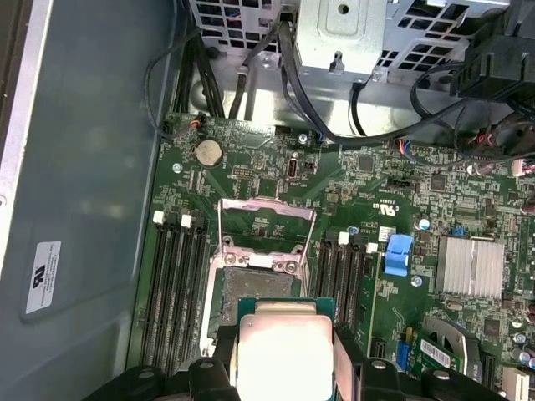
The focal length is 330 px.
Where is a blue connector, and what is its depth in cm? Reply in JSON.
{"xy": [400, 253], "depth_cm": 25.1}
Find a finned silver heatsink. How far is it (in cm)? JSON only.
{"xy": [472, 266], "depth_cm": 24.4}
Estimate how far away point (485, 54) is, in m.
0.19
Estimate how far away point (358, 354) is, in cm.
11.8
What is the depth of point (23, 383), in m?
0.14
